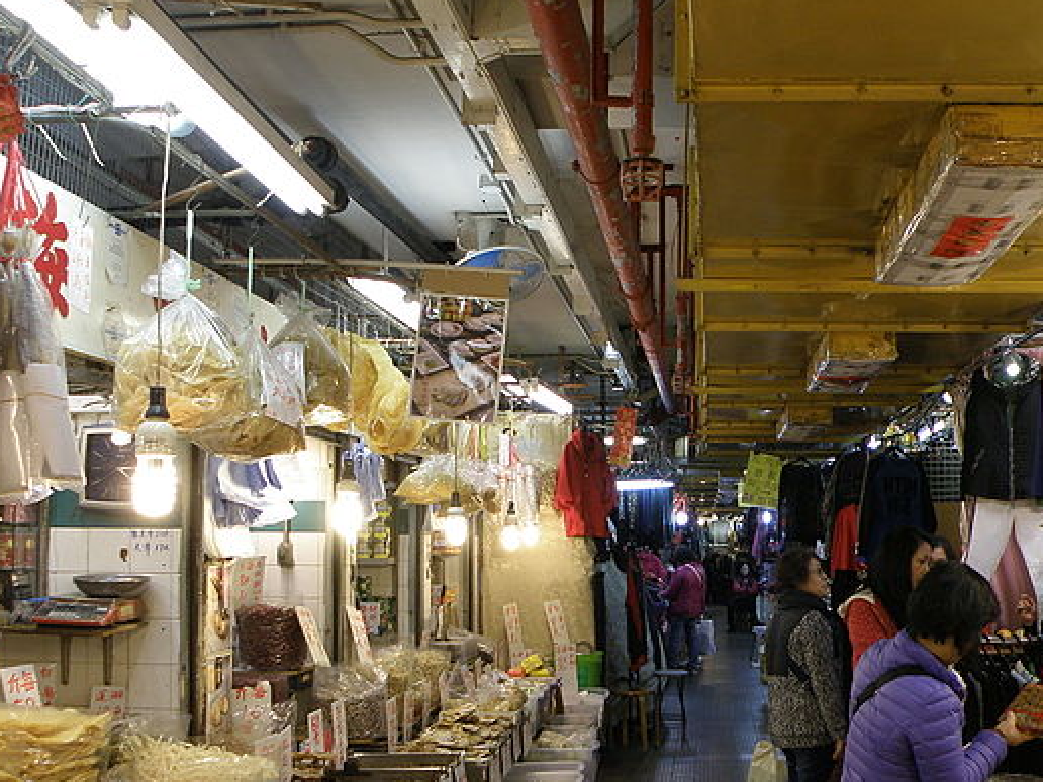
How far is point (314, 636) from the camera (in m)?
6.57
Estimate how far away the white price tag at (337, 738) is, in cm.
583.6
